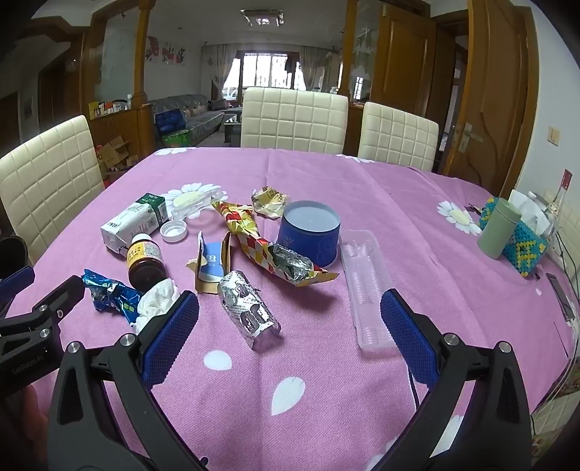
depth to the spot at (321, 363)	16.9 centimetres
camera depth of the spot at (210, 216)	33.0 centimetres
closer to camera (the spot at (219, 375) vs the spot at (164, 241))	the spot at (219, 375)
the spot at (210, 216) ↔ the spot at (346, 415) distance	31.2 centimetres
